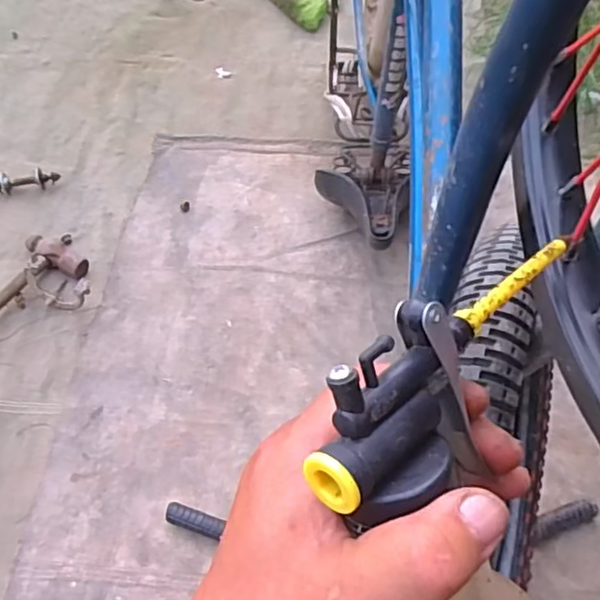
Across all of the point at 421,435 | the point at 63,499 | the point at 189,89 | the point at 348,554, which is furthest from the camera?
the point at 189,89

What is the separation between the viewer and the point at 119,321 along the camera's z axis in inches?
38.80

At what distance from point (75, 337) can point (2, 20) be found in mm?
870

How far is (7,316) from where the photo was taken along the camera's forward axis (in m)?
0.973

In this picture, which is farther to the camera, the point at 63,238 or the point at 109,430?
the point at 63,238

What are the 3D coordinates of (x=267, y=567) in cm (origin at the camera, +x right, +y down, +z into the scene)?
(-1.0, 8.5, 18.8)

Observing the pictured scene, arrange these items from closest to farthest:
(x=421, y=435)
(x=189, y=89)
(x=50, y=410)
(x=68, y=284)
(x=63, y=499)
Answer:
(x=421, y=435)
(x=63, y=499)
(x=50, y=410)
(x=68, y=284)
(x=189, y=89)

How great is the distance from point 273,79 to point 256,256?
1.539ft

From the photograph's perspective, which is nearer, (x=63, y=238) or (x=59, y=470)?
(x=59, y=470)

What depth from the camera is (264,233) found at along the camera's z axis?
111.4 centimetres

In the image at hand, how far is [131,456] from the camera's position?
2.801 ft

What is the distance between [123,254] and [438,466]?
96.1cm

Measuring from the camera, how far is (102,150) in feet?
3.957

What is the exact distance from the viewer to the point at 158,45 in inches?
54.39

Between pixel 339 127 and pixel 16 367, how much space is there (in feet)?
2.260

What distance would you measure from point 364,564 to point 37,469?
0.793 meters

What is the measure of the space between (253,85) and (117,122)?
11.60 inches

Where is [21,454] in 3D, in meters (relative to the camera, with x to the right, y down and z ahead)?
(-0.408, 0.226, 0.853)

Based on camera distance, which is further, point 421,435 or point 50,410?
point 50,410

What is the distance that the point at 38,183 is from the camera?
1112mm

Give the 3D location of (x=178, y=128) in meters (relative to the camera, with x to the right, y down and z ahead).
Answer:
(-0.247, -0.344, 1.244)

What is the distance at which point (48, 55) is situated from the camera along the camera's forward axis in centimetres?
132.7

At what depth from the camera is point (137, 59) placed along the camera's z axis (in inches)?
53.43
